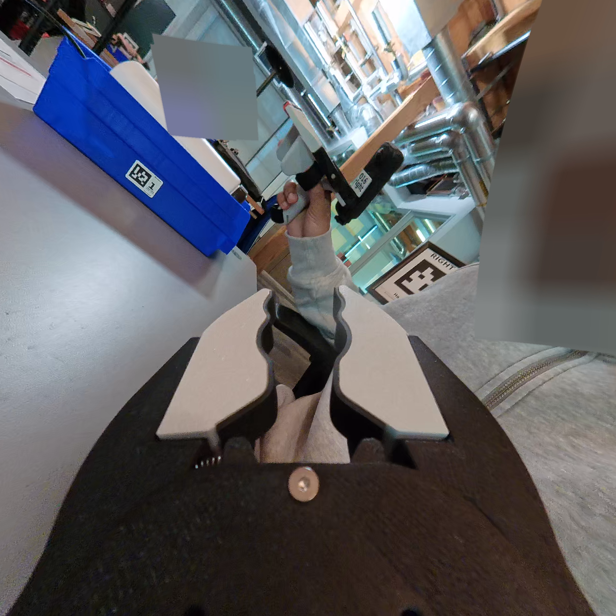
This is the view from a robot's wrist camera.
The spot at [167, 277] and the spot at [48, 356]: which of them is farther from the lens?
Between the spot at [167, 277] and the spot at [48, 356], the greater distance from the camera belongs to the spot at [167, 277].
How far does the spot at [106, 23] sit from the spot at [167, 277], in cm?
From the spot at [167, 277] to the spot at [106, 23] it is 422.0 cm.
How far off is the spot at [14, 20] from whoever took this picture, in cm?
The distance from the camera to the spot at [14, 20] is 197.1 cm.
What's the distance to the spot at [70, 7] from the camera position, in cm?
By my estimate, the spot at [70, 7] is 246.8 cm from the camera.
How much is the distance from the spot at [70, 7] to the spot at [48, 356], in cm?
The straight-line distance between the spot at [70, 7] and the spot at [48, 356] is 429.1 cm.
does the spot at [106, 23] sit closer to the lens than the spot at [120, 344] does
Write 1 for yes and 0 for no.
0
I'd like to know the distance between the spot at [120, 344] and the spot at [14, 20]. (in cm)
Taking depth into account, the spot at [120, 344] and the spot at [14, 20] are 355.4 cm apart.
